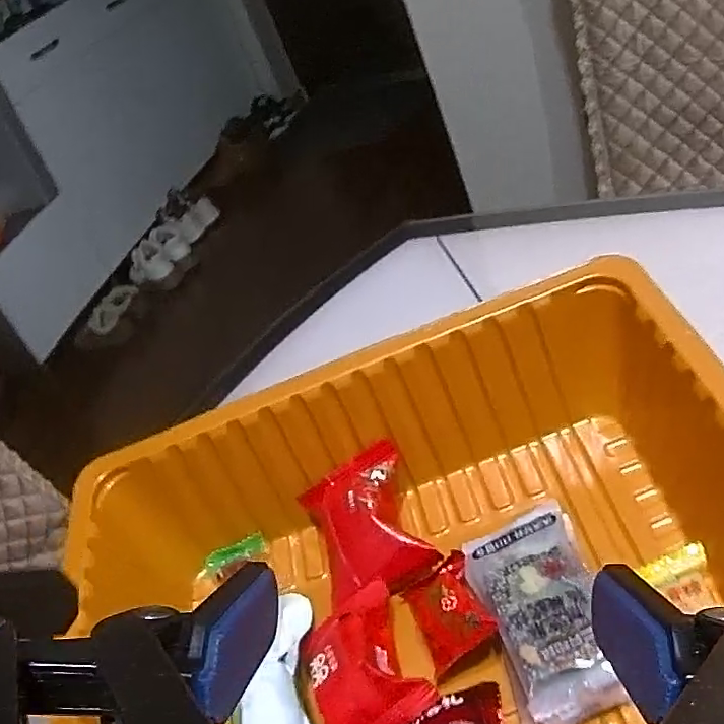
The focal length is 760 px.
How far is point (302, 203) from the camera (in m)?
2.345
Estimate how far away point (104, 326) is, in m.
2.082
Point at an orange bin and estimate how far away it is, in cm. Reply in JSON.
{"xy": [575, 392], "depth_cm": 33.9}
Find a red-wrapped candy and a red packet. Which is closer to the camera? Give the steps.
Red-wrapped candy: pixel (450, 616), depth ≈ 27.1 cm
Red packet: pixel (354, 502), depth ≈ 30.9 cm
Compare the depths: 27.1 < 30.9
Answer: red-wrapped candy
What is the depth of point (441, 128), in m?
2.381
